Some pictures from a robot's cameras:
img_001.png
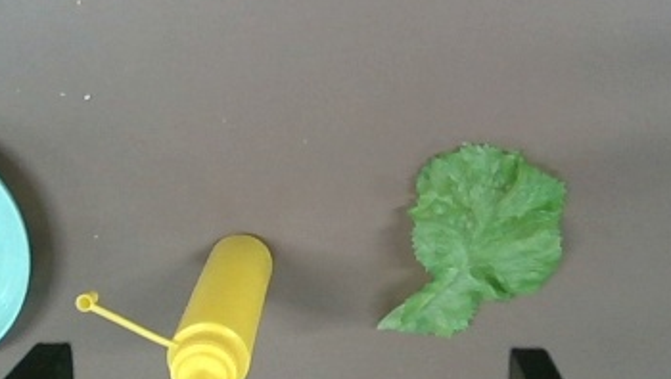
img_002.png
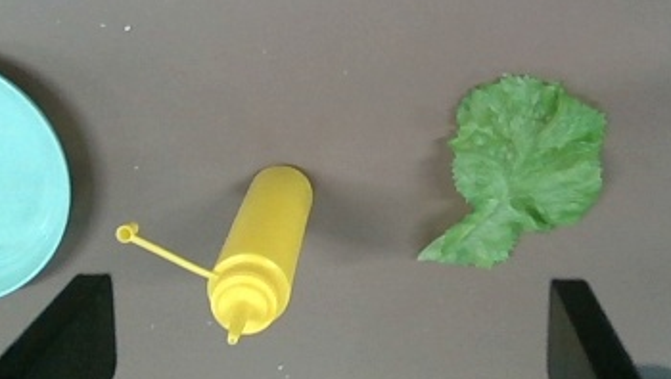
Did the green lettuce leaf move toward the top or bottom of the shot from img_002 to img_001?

bottom

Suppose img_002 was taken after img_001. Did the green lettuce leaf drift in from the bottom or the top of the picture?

the bottom

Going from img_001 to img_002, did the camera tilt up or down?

down

